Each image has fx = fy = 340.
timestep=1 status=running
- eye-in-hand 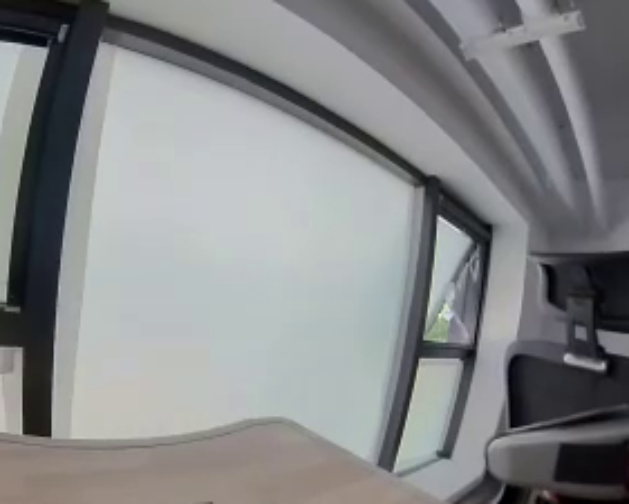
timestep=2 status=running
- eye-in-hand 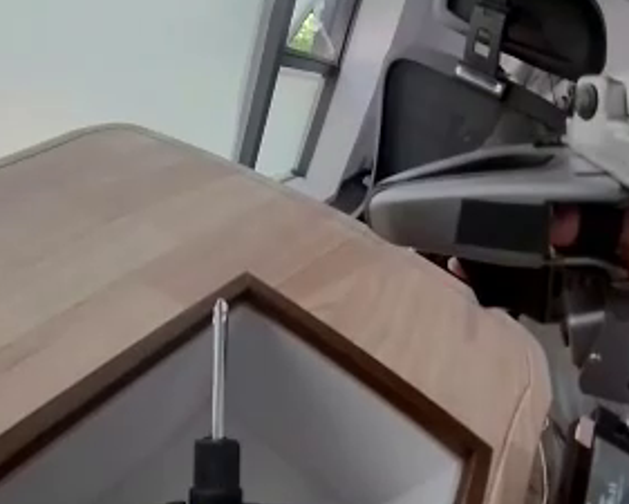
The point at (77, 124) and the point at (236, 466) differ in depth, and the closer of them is the point at (236, 466).
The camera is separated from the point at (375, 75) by 2.3 m.
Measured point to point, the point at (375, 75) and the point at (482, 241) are 2.5 m apart.
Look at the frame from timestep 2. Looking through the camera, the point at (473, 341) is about 0.4 m away.
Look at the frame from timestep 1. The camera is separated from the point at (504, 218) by 2.3 m.
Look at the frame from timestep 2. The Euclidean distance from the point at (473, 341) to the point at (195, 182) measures 0.4 m.
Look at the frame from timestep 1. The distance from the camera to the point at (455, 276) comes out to 2.3 m.
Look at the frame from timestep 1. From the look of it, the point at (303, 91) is 1.3 m from the camera.
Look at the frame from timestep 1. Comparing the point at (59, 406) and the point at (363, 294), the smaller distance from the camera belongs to the point at (59, 406).
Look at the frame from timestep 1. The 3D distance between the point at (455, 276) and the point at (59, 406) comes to 2.3 m.
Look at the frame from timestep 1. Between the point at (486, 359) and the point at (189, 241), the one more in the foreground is the point at (189, 241).
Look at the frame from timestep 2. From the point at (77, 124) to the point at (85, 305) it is 0.9 m.
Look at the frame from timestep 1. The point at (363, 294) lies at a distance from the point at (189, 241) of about 0.9 m.
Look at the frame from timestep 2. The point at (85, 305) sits 0.2 m from the camera.
